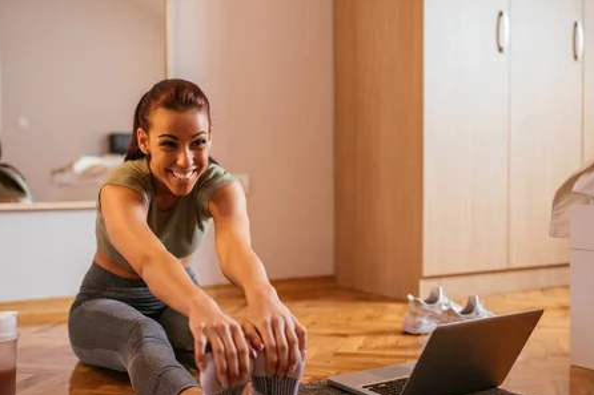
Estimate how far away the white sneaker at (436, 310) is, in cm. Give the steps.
Opposite edges: (406, 309), (461, 309)
Real span parallel to the image plane ≈ 18.2 cm
Span in the image = 461 − 406 = 55 px
Focal length ≈ 790 px
Depth = focal length × real span ÷ span in the image = 790 × 18.2 ÷ 55 = 261.4 cm
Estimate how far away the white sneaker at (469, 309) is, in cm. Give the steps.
Opposite edges: (441, 323), (495, 314)
Real span parallel to the image plane ≈ 17.9 cm
Span in the image = √((495 − 441)² + (323 − 314)²) = 55 px
Depth = focal length × real span ÷ span in the image = 790 × 17.9 ÷ 55 = 257.1 cm
